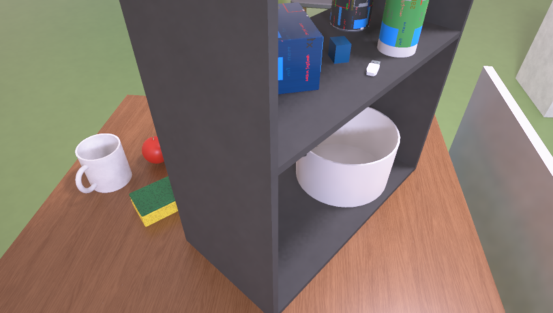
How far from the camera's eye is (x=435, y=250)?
661 millimetres

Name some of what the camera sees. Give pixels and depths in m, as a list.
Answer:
- mug [104,169]: 0.730 m
- block [339,49]: 0.508 m
- sponge [154,201]: 0.702 m
- pot [351,148]: 0.851 m

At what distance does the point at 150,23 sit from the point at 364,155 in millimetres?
580

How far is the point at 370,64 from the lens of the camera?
1.657ft

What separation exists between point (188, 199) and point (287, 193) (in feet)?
0.813

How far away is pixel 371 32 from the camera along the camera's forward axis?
1.966 ft

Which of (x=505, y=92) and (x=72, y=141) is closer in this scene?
(x=505, y=92)

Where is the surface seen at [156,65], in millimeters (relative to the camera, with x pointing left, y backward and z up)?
(133, -408, 101)

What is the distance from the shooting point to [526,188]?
0.679 metres

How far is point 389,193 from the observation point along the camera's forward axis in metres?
0.751

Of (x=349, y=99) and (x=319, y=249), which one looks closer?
(x=349, y=99)

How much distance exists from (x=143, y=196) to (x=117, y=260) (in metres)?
0.125

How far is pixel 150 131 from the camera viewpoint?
92.5cm

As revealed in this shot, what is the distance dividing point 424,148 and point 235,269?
548 millimetres

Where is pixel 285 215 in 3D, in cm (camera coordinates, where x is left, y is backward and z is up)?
(-1.7, -70.9, -11.4)

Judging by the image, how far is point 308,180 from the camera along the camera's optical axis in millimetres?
724

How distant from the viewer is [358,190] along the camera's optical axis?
27.23 inches

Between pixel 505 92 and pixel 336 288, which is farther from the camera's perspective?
pixel 505 92
